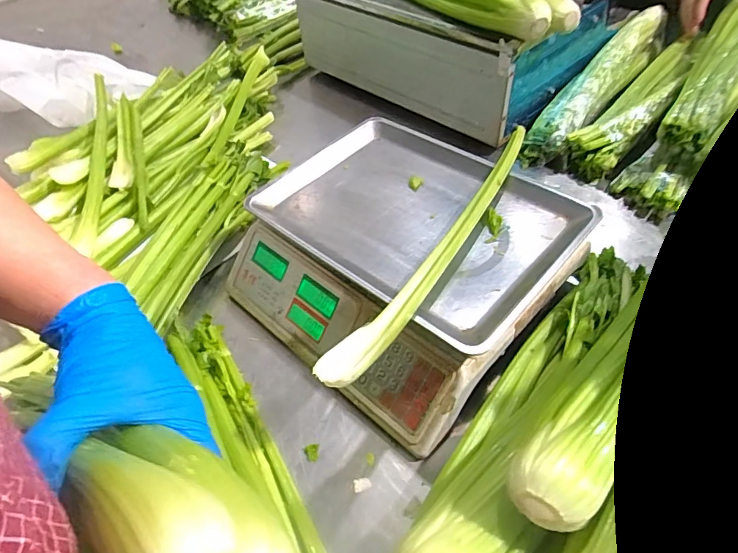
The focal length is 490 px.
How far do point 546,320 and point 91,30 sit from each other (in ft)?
5.20

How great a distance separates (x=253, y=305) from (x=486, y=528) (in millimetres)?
371

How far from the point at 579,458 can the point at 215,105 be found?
82.9cm

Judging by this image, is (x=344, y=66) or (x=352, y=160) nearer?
(x=352, y=160)

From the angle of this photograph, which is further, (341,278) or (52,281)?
(341,278)

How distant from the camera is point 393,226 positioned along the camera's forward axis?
56.1cm

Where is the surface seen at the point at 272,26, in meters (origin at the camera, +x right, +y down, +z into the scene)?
(-0.220, -0.572, 1.109)

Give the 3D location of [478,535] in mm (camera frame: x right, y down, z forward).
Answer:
(77, 182, 342)

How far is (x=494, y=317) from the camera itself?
17.96 inches

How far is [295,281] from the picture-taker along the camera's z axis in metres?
0.57

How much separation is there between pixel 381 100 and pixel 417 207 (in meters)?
0.42

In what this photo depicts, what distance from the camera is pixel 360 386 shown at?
0.51 metres

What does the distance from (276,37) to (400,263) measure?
2.603 feet

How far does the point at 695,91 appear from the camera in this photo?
26.82 inches

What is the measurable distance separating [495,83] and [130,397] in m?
0.64

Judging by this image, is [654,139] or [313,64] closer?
[654,139]

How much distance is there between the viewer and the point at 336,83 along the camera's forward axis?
0.99 meters

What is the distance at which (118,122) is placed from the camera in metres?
0.81

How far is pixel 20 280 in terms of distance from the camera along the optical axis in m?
0.28

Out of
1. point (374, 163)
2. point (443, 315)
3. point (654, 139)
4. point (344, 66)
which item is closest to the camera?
point (443, 315)

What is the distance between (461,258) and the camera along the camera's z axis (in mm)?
508

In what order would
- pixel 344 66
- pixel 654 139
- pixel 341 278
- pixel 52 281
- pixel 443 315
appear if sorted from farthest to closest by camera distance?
1. pixel 344 66
2. pixel 654 139
3. pixel 341 278
4. pixel 443 315
5. pixel 52 281

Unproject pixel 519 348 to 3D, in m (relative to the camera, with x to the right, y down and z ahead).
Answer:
(0.154, 0.074, 0.498)
